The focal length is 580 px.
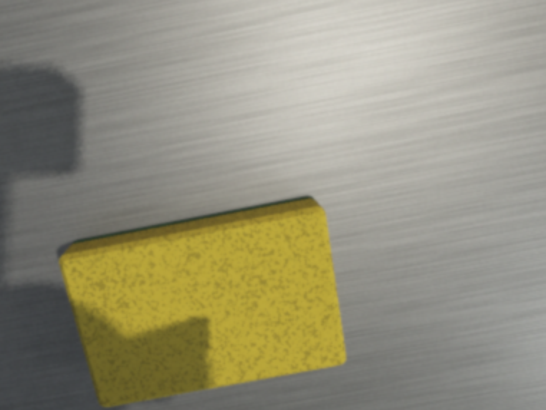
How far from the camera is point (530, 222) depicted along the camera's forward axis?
0.27 m

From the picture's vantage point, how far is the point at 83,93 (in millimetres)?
238

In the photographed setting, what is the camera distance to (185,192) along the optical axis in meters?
0.25

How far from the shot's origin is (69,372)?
0.26 meters

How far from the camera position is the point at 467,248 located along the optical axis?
27.0 centimetres

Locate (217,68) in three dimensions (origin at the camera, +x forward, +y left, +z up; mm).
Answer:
(242, 23, 55)

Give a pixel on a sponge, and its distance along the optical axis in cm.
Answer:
(205, 301), 23.5 cm

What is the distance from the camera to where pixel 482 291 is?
27.5 cm

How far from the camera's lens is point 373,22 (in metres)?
0.24

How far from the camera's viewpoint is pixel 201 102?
9.61 inches
